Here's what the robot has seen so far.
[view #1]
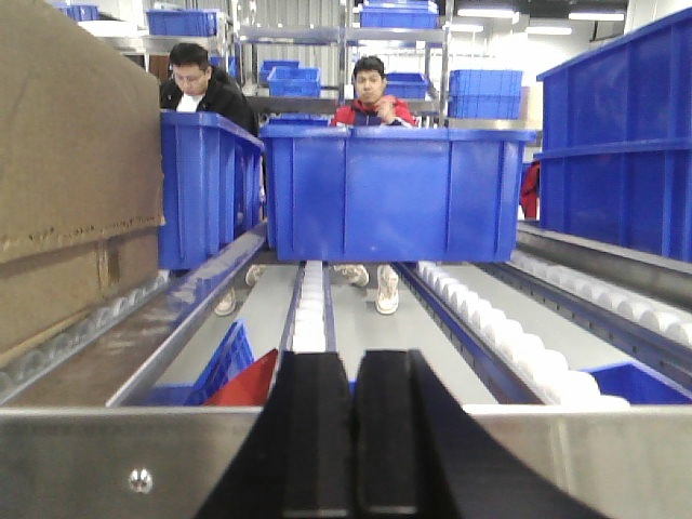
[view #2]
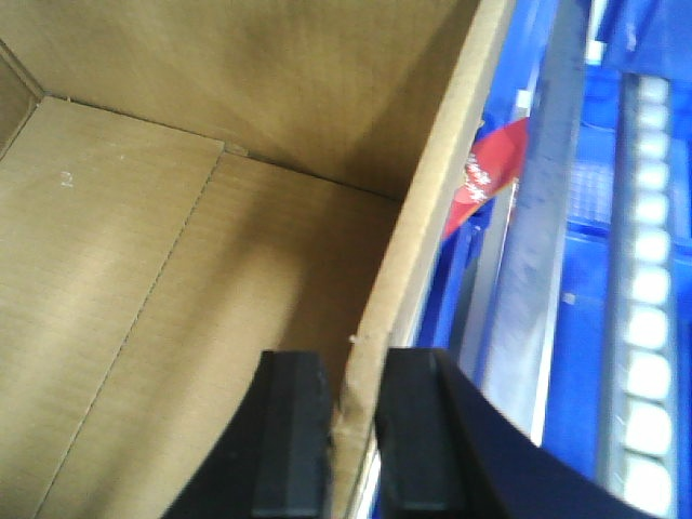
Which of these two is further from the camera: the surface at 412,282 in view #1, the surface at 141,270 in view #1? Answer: the surface at 412,282 in view #1
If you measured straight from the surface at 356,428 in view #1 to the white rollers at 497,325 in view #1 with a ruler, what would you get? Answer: 33.8 centimetres
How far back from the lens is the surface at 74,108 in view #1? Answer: 36.2 centimetres
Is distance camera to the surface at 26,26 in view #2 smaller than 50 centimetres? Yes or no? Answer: yes
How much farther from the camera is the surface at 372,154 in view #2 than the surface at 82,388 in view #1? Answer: 5.9 centimetres
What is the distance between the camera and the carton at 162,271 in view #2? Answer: 32.5 centimetres
